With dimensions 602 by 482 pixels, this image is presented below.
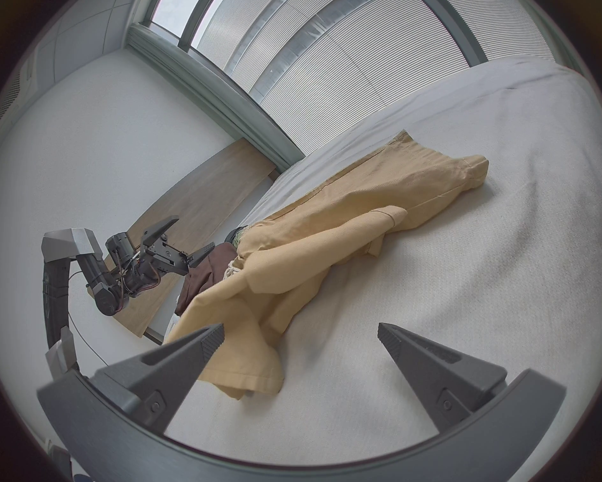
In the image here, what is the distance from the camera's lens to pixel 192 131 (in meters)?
1.001

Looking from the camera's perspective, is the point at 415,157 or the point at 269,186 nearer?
the point at 415,157

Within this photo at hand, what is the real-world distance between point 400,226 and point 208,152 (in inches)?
55.01

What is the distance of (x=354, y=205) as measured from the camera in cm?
15.3

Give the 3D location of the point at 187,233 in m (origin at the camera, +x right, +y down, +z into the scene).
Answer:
(-0.656, -0.043, 0.833)

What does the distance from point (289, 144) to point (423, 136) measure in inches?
45.59

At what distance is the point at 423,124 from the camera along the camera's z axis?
0.245 meters

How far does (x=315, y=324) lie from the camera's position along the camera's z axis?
0.453ft

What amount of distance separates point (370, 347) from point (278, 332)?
0.312 ft

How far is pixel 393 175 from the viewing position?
19.8 cm

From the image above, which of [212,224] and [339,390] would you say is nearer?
[339,390]

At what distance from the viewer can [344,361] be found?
0.098 metres

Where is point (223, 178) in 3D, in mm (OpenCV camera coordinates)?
(-539, -439, 1041)

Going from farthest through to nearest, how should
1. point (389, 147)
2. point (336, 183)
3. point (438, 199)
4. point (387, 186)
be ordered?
point (336, 183) > point (389, 147) > point (387, 186) > point (438, 199)

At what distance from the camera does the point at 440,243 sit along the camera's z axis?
0.104 meters

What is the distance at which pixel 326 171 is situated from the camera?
1.510 ft

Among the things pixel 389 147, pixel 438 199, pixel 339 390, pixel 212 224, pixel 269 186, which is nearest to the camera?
pixel 339 390

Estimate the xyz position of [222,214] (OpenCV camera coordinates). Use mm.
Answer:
(-503, -169, 985)

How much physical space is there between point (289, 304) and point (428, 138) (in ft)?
1.065

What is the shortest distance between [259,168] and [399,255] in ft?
4.352

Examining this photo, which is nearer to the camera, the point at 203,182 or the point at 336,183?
the point at 336,183

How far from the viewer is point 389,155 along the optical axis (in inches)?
9.52

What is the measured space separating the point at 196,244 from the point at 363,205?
969 mm
